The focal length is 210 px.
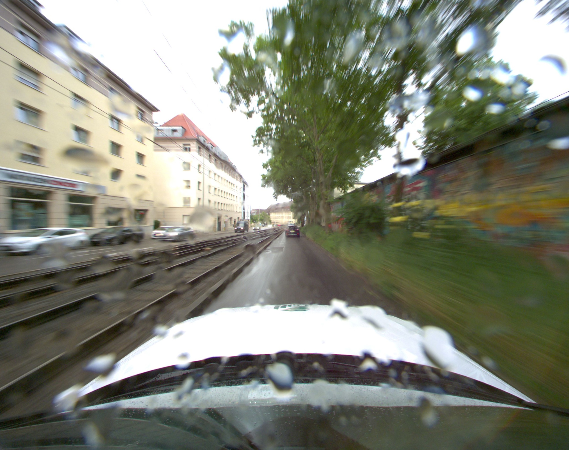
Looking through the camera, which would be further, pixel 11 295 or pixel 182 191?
pixel 182 191

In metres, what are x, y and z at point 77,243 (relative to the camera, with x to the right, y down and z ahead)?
(-14.13, 1.30, 14.27)

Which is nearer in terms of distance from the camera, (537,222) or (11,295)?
(11,295)

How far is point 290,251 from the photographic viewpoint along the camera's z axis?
11644 millimetres

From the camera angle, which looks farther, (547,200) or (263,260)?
(263,260)

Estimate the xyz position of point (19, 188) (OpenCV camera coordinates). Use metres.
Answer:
(-19.20, -2.48, 15.18)

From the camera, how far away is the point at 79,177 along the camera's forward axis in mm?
19263

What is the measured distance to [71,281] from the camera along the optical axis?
5.33 m

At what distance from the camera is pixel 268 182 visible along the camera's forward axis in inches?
2124

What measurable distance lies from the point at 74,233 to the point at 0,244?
3718mm

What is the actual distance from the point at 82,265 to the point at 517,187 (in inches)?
544

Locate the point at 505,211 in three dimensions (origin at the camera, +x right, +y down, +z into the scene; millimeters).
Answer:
(6630, -354, 6513)

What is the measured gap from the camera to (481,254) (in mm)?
3583

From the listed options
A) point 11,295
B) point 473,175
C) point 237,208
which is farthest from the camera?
point 237,208

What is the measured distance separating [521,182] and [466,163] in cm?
218

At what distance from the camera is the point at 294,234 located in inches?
981

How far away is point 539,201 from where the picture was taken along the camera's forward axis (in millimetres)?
5643

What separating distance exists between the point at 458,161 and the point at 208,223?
132 ft

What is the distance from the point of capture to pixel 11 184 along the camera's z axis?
47.6 ft

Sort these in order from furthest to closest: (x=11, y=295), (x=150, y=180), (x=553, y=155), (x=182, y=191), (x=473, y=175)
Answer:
(x=182, y=191)
(x=150, y=180)
(x=473, y=175)
(x=553, y=155)
(x=11, y=295)

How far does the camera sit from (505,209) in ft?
21.4

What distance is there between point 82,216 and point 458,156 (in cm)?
6675

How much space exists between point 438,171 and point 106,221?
28.5m
